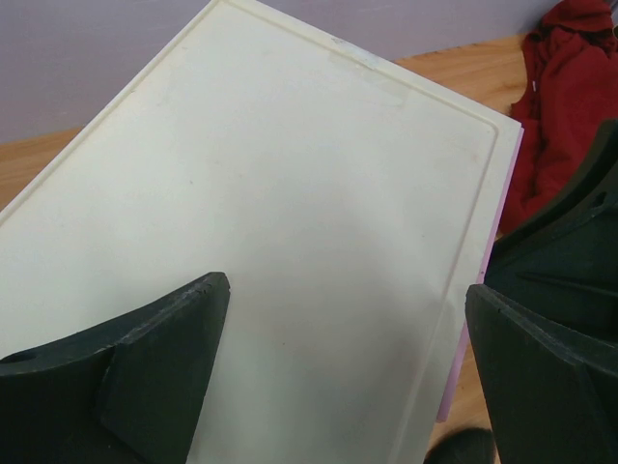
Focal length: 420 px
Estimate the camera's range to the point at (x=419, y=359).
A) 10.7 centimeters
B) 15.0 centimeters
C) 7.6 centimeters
B

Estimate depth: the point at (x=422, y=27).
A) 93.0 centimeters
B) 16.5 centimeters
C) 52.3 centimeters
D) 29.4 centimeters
C

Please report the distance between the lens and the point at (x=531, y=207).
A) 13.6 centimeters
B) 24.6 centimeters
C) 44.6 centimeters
C

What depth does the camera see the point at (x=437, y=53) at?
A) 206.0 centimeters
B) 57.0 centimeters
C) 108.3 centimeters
B

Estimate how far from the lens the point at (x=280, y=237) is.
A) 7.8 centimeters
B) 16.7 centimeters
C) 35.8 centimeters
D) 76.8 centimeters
B

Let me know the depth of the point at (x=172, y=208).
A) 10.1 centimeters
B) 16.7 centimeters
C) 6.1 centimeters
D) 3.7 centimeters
B

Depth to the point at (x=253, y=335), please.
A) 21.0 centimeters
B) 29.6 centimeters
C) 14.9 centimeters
C

